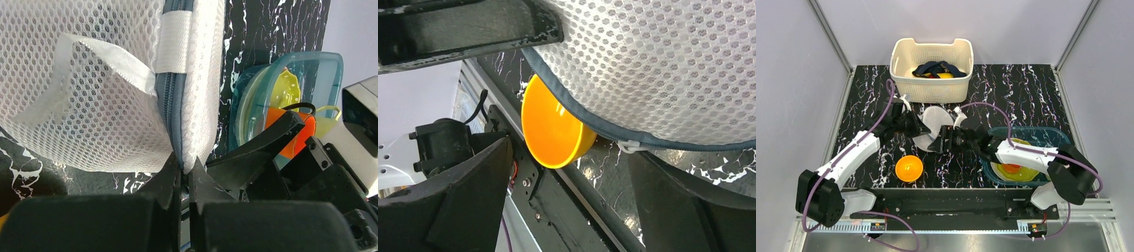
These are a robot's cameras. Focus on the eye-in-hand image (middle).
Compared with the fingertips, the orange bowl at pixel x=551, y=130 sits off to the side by 0.8 inches to the left.
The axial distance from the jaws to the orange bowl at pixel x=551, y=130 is 4.4 inches.
